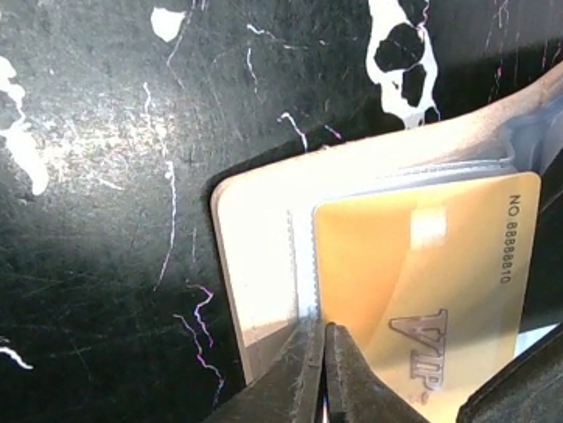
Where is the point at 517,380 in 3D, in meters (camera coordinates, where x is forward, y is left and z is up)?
(0.126, -0.051, -0.037)

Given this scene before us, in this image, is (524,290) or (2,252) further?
(524,290)

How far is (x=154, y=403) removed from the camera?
0.128 m

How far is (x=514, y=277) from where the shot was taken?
0.149 metres

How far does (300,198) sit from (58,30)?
0.056 m

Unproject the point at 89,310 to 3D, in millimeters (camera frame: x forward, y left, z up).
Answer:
(114, 35, -18)

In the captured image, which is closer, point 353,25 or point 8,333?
point 8,333

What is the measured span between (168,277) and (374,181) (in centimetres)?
5.1

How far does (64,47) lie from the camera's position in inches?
3.95

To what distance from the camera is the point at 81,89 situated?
103mm

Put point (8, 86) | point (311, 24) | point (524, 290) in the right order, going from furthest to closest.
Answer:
1. point (524, 290)
2. point (311, 24)
3. point (8, 86)

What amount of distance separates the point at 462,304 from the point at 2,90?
11.1cm

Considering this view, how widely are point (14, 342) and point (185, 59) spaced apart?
0.190 ft

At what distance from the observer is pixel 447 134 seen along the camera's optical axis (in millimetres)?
150

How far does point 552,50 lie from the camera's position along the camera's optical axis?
193mm

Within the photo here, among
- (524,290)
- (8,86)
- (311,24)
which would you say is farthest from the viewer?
(524,290)

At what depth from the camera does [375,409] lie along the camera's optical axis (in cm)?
8.7

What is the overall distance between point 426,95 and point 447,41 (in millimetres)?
15

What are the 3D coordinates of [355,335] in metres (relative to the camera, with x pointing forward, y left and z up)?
(0.149, -0.018, -0.031)

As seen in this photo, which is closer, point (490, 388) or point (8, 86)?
point (8, 86)

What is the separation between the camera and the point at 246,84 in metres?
0.123

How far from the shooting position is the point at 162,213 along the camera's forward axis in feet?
0.388

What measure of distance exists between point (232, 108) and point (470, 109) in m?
0.081
